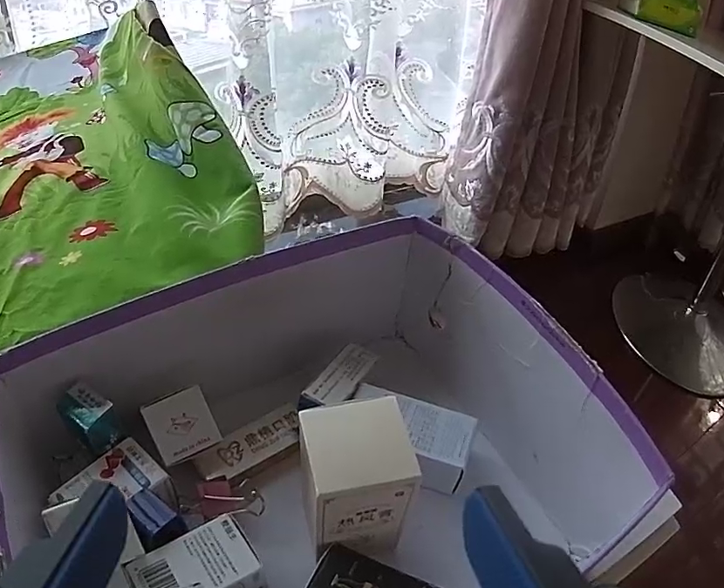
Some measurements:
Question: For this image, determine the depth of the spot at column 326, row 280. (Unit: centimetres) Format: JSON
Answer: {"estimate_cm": 36}

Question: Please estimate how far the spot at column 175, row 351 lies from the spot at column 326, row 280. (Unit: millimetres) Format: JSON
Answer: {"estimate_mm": 110}

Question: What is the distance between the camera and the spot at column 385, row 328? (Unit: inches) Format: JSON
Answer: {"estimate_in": 17}

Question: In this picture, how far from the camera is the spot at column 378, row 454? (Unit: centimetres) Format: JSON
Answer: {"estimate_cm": 25}

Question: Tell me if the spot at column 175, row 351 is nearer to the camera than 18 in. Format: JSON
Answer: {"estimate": true}

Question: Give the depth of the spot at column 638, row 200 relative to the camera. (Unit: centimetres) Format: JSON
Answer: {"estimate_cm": 139}

